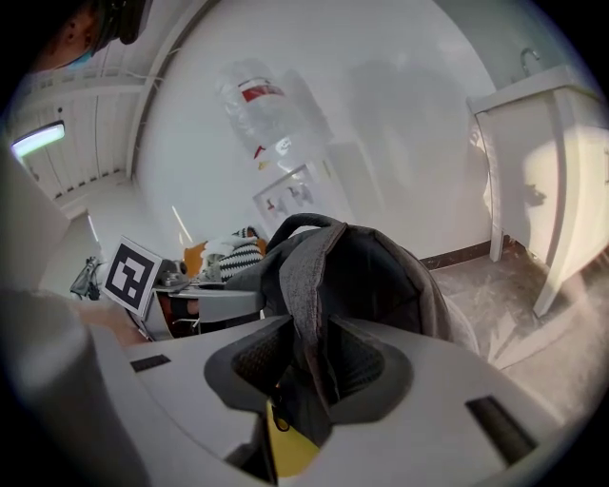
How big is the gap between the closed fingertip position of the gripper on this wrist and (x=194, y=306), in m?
0.12

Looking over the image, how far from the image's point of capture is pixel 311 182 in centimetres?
41.4

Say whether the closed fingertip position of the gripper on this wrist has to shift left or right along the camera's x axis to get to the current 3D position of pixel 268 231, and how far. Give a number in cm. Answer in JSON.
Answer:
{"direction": "left", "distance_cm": 14.7}

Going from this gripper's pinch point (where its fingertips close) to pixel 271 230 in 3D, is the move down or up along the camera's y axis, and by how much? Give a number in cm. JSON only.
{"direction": "up", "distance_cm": 11.0}

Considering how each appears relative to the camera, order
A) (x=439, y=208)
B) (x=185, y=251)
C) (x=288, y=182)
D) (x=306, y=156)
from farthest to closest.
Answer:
(x=185, y=251), (x=439, y=208), (x=288, y=182), (x=306, y=156)

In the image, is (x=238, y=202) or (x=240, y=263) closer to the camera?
(x=240, y=263)

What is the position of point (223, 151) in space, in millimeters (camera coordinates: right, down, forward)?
(-566, -625, 783)

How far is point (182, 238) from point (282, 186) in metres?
1.88

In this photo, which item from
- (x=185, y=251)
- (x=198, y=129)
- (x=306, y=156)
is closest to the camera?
(x=306, y=156)

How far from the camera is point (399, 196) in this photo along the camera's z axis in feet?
1.93

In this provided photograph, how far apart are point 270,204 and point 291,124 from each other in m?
0.32

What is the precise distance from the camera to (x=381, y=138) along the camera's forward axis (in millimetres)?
500

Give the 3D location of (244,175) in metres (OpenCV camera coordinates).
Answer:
(-0.406, -0.443, 0.820)

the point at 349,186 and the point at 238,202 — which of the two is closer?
the point at 349,186

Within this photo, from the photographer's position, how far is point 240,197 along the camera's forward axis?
35.79 inches

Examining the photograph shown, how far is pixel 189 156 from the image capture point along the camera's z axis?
2.941 ft

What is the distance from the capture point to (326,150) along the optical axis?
602 millimetres

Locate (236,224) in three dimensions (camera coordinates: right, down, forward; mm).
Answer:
(-553, -157, 1043)

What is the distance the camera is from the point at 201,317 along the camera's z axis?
130 mm

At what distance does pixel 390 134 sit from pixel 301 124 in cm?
38.0

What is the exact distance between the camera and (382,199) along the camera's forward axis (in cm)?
62.3

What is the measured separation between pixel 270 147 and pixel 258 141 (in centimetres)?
11.8

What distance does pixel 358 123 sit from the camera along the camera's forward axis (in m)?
0.50

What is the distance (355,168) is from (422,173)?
1.002ft

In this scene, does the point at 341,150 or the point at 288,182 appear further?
the point at 341,150

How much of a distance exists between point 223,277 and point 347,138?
34.84 inches

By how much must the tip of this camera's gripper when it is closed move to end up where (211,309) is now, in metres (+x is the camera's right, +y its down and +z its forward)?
(-0.100, 0.019, 0.029)
